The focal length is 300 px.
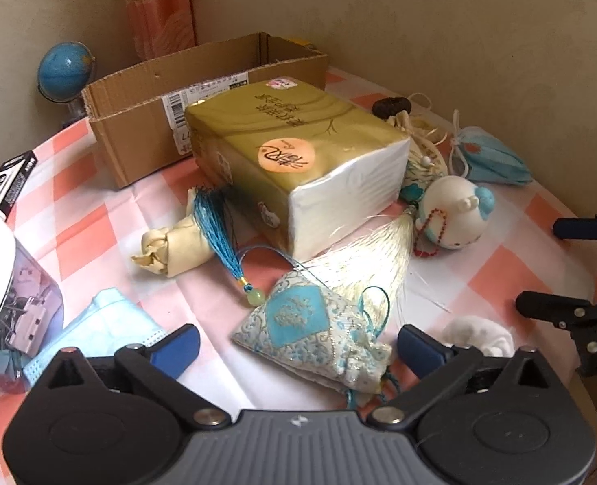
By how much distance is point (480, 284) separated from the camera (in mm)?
174

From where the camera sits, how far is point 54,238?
20.3 cm

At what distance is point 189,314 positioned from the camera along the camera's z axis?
0.536 ft

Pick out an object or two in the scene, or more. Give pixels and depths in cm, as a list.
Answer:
- cream tassel (375,251): 19.0 cm
- gold tissue pack (298,161): 15.1 cm
- blue tassel (217,234): 17.1 cm
- face mask (107,324): 12.1 cm
- cream knotted cloth (172,247): 15.7 cm
- blue-and-white embroidered sachet (306,332): 13.5 cm

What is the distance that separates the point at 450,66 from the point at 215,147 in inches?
11.57

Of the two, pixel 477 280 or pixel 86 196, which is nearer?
pixel 477 280

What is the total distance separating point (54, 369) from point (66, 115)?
1170mm

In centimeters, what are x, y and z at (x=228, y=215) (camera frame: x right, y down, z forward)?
(-4.8, -1.9, 20.6)

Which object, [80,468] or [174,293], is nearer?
[80,468]

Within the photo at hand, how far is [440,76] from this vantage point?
0.302 metres

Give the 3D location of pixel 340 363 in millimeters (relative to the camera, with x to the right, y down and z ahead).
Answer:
(19, 54, 127)

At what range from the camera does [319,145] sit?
159 millimetres

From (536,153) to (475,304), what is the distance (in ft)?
0.738

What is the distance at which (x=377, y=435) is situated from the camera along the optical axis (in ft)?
0.165

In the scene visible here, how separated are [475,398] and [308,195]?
0.366 ft

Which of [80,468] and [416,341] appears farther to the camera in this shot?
[416,341]

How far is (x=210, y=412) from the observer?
0.195 feet

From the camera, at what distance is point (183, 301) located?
0.168 metres
